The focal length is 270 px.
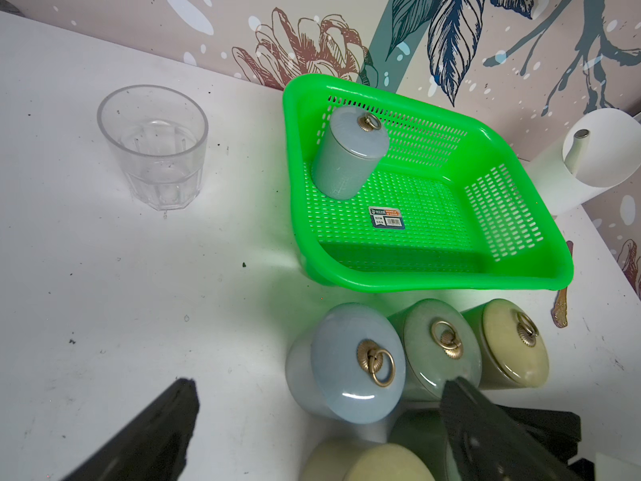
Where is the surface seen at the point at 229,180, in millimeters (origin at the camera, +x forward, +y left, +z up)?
(333, 112, 69)

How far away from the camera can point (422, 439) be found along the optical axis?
226 mm

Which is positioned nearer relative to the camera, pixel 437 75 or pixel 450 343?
pixel 450 343

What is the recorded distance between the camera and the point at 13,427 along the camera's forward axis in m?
0.187

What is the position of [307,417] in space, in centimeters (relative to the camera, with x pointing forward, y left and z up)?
(24.9, 1.2, -15.1)

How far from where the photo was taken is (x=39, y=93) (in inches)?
11.74

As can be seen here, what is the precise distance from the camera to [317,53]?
1.417 ft

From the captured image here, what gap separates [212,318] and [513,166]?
44.9cm

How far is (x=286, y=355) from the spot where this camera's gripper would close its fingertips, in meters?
0.182

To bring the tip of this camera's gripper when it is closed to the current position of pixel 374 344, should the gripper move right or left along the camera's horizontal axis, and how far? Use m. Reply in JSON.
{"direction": "right", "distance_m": 0.039}

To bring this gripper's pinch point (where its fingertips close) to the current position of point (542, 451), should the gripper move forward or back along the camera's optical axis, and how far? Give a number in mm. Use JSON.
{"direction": "back", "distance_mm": 32}

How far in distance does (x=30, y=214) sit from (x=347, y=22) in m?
0.450

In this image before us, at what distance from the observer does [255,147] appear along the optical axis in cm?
37.2

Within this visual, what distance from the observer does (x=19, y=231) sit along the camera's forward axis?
0.776 feet

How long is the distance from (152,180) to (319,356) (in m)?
0.200

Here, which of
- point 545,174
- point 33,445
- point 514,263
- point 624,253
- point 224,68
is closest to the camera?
point 33,445

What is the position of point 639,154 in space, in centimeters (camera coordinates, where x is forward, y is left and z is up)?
(43.8, -52.3, 13.2)

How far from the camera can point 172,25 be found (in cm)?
37.7

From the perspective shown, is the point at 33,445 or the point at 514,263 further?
the point at 514,263

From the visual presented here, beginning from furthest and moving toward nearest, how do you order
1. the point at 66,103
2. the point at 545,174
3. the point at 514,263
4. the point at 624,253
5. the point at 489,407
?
the point at 624,253
the point at 545,174
the point at 514,263
the point at 66,103
the point at 489,407

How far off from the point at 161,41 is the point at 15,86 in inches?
7.18

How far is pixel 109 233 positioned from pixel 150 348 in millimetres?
113

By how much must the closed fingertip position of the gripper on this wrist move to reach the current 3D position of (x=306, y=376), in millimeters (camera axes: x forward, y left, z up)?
(104, 11, -45)

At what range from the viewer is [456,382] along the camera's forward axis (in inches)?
3.57

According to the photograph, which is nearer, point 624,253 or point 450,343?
point 450,343

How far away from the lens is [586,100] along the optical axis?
0.590m

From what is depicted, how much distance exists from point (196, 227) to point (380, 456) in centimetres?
25.4
